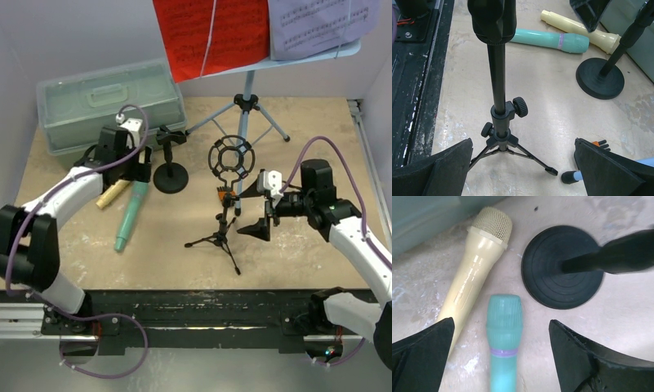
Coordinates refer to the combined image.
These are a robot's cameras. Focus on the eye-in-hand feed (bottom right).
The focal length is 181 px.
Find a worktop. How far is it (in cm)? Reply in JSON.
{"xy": [623, 308], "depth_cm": 25.2}
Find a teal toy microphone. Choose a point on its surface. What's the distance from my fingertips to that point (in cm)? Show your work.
Where the fingertips would meet: pixel (501, 322), depth ≈ 14.8 cm
Teal toy microphone: pixel (504, 329), depth ≈ 20.4 cm
Ahead = object depth - fingertip depth = 20.4 - 14.8 = 5.6 cm
Right of the fingertips ≈ 0.1 cm
Down from the fingertips ≈ 1.7 cm
Total distance = sqrt(ahead^2 + right^2 + down^2) = sqrt(5.6^2 + 0.1^2 + 1.7^2) = 5.9 cm
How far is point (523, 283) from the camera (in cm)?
24.2
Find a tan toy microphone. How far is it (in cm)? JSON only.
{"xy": [475, 271], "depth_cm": 20.1}
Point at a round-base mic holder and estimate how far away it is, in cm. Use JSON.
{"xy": [563, 267], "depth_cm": 21.8}
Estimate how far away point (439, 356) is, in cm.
11.3
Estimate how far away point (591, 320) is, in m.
0.250
